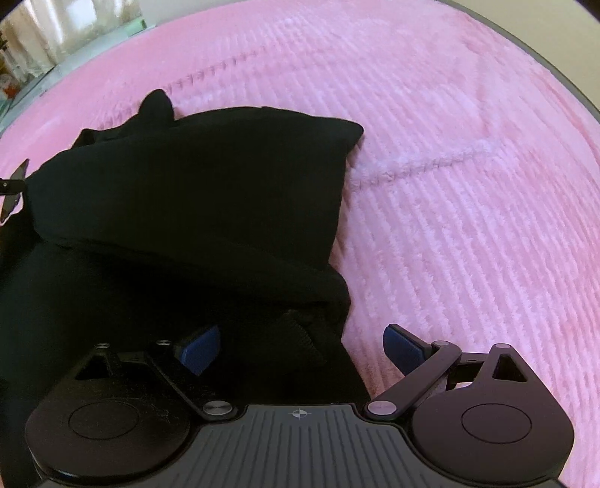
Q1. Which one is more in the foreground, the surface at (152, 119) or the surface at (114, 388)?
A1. the surface at (114, 388)

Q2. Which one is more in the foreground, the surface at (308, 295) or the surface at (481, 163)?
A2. the surface at (308, 295)

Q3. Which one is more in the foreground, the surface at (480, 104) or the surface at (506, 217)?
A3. the surface at (506, 217)

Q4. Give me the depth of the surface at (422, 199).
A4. 236 mm

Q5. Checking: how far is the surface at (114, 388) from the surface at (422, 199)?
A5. 257 mm

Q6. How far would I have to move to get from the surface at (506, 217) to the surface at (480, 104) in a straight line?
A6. 206 mm

